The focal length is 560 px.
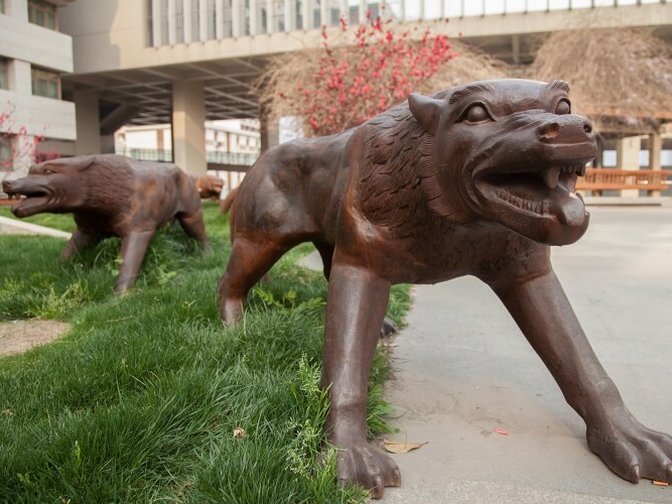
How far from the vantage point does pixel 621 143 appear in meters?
24.5

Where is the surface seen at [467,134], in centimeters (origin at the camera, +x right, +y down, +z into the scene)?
(43, -39, 183)

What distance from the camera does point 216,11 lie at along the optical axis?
26.3m

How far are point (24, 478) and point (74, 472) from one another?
0.44 ft

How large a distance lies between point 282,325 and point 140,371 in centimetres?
80

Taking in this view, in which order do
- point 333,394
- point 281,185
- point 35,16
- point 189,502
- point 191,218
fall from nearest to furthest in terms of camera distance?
point 189,502, point 333,394, point 281,185, point 191,218, point 35,16

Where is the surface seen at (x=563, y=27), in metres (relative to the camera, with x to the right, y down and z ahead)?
(7.83, -7.71, 18.99)

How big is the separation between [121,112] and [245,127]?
2675cm

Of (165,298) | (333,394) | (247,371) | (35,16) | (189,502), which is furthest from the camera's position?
(35,16)

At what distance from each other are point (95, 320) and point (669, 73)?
20.1 meters

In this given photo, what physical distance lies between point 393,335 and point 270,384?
167cm

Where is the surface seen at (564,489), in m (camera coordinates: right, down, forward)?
(0.79, 0.82, 1.92)

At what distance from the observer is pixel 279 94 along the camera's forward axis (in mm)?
12190

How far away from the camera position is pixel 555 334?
227 cm

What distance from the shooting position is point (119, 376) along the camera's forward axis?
2566mm

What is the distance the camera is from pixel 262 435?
202 cm

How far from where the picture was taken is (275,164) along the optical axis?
123 inches

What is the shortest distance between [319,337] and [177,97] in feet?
94.9

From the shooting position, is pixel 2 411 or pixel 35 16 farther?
pixel 35 16

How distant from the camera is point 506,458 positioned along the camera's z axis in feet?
7.01

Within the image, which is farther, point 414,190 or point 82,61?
point 82,61

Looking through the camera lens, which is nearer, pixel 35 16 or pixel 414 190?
pixel 414 190

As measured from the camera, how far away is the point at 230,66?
92.5 feet
